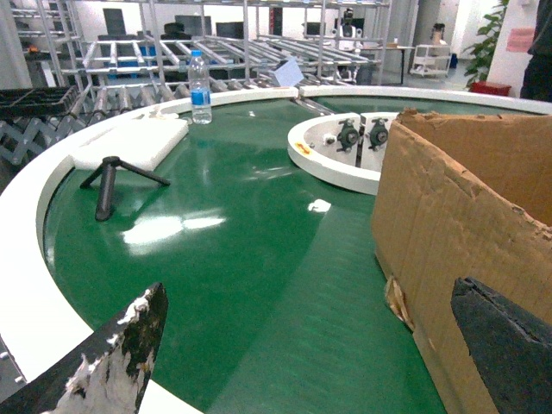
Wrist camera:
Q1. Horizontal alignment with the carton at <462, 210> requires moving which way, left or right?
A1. right

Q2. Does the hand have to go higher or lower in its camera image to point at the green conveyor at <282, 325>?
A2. down

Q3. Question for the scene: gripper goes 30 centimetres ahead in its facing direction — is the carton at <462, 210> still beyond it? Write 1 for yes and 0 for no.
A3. 0

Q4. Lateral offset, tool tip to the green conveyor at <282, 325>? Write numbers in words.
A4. one centimetre to the left

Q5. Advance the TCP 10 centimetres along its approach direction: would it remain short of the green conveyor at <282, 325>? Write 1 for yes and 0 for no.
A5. 1

